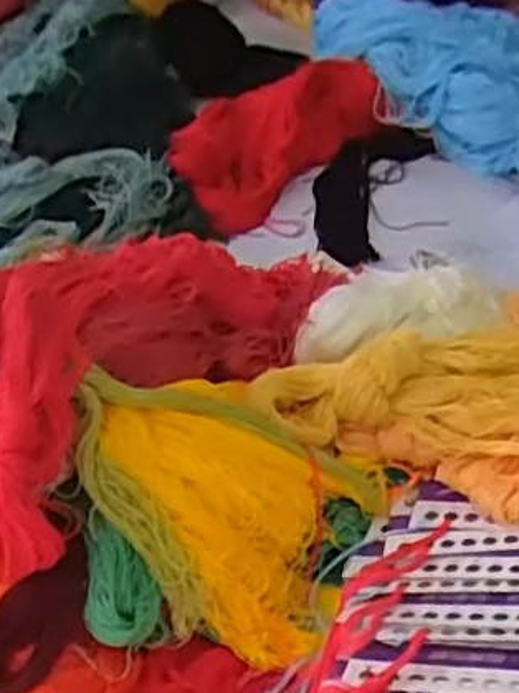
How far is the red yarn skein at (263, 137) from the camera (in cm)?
95.6
